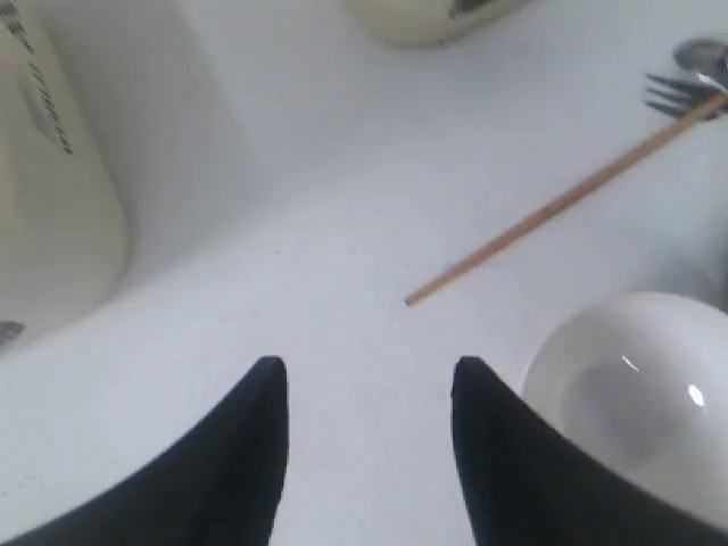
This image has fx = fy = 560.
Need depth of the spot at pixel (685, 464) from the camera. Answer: Its depth is about 26.3 centimeters.
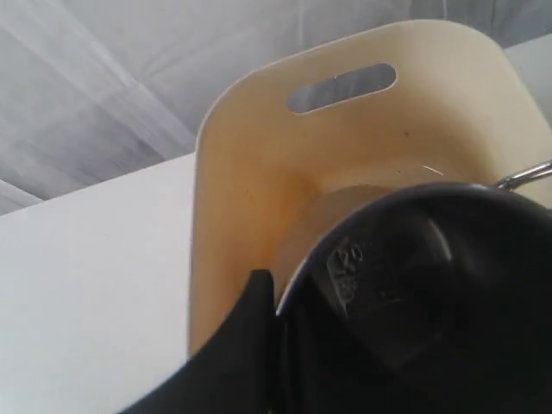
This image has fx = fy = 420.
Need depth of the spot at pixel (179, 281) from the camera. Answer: Its depth is about 38.5 centimeters.
